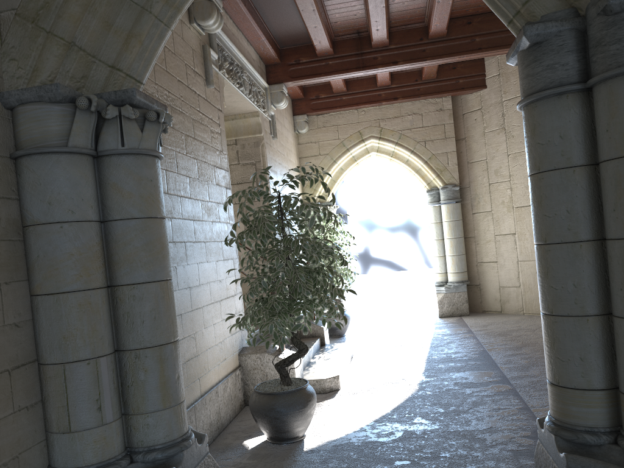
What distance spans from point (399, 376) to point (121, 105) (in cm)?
323

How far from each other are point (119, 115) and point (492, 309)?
6.27 m

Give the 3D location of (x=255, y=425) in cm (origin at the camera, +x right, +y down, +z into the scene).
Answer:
(-37, 109, 354)

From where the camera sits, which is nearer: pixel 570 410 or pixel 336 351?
pixel 570 410

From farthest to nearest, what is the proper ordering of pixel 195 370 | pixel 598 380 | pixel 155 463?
1. pixel 195 370
2. pixel 155 463
3. pixel 598 380

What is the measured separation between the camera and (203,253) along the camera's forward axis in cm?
350

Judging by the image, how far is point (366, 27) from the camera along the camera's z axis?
5.58 metres

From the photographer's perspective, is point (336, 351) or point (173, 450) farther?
point (336, 351)

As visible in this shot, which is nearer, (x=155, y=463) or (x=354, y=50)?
(x=155, y=463)

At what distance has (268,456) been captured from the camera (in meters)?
2.97

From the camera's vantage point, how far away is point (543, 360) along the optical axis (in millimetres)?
4457

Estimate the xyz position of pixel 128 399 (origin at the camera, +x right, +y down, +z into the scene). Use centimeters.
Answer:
(-65, 50, 193)

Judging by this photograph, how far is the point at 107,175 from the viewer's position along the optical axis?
191 cm

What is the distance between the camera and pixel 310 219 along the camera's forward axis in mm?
2969

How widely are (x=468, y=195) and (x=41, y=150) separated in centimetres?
638

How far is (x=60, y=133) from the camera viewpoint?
70.6 inches

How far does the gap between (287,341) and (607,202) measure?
1.90 metres

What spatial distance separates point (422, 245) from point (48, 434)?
25.8ft

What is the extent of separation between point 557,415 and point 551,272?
1.56ft

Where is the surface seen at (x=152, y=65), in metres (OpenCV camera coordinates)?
(-0.59, -0.71, 1.99)

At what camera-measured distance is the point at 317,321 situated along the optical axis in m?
3.21

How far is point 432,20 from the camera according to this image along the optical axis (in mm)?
5153

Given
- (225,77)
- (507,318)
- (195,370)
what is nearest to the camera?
(195,370)
